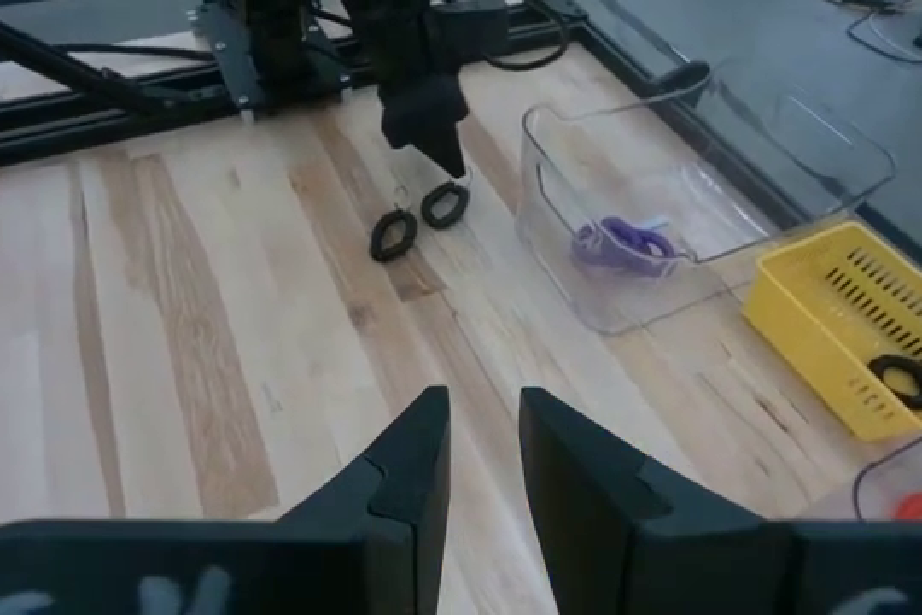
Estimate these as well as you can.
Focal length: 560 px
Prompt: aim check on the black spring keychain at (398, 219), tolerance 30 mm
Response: No

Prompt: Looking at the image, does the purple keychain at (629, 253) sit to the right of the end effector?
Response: Yes

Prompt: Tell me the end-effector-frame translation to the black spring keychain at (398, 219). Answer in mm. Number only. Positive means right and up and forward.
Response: -42, -41, 391

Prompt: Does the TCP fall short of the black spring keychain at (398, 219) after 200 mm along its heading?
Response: Yes

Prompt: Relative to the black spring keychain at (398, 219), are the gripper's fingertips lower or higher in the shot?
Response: Lower

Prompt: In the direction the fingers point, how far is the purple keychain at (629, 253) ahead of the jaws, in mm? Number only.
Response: 351

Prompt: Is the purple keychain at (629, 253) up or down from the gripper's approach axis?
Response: down

